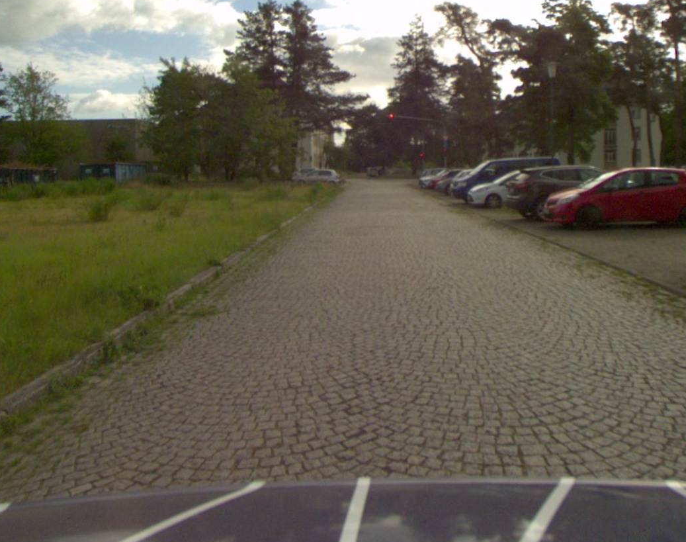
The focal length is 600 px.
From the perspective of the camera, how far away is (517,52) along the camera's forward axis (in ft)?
149

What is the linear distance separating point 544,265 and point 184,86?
40.2m

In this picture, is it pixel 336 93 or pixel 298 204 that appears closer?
pixel 298 204

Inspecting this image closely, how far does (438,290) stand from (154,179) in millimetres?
38723

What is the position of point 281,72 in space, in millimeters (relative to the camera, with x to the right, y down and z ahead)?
(-6453, -21155, 62107)

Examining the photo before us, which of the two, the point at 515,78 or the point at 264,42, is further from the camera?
the point at 264,42

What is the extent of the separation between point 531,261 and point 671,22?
46.1 meters

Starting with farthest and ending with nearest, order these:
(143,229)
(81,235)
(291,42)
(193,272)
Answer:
(291,42) → (143,229) → (81,235) → (193,272)

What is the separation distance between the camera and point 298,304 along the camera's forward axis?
7577 mm

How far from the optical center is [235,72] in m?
45.4

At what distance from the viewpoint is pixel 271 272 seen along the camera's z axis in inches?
393

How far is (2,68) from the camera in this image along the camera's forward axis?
77.2 metres

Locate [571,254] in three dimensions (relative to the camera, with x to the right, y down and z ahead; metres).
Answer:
(4.45, -0.34, 11.59)

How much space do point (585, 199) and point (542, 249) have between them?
2394 millimetres

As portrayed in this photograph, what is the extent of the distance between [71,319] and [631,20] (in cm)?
7681

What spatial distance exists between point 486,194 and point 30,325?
1940cm

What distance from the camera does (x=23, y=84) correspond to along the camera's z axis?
6873cm

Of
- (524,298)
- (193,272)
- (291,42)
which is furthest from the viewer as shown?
(291,42)

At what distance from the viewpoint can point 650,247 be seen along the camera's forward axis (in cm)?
1241

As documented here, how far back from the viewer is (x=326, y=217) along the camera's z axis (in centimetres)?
2051

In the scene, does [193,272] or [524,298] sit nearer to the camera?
[524,298]

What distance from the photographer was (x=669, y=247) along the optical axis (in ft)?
39.7

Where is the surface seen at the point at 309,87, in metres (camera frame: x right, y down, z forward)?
(-3.81, -22.09, 69.94)
